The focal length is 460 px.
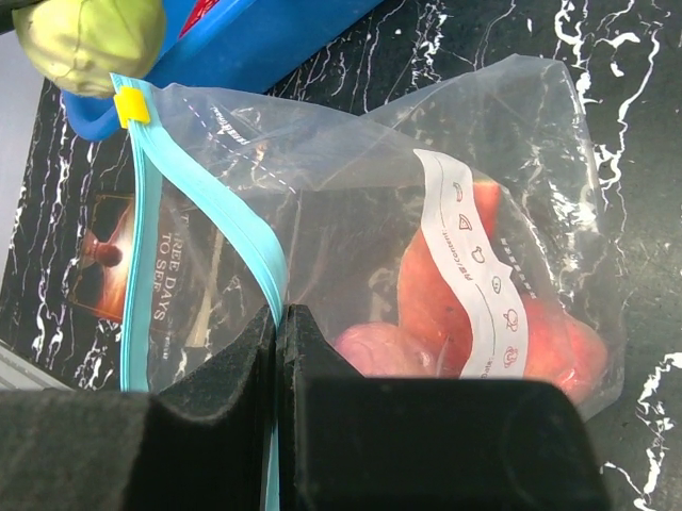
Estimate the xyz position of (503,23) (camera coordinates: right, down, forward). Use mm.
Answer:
(121, -174, 355)

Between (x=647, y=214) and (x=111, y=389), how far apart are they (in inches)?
20.68

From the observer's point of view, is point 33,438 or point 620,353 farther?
point 620,353

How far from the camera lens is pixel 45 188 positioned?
60.4 cm

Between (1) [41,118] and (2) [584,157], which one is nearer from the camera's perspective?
(2) [584,157]

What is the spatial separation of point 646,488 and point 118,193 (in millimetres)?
551

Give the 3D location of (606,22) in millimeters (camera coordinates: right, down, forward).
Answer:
(178, -157, 325)

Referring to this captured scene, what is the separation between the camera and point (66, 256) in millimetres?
567

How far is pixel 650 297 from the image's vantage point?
0.297 metres

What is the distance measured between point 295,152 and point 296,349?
117mm

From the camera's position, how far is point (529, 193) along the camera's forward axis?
0.333 metres

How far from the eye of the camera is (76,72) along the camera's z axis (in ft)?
0.876

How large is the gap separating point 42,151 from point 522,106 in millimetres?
618

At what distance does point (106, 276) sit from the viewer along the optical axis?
20.21 inches

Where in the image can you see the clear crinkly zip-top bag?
(363,181)

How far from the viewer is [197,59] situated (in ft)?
1.124

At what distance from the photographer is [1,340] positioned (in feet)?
2.027

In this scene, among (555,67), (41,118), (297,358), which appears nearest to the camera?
(297,358)
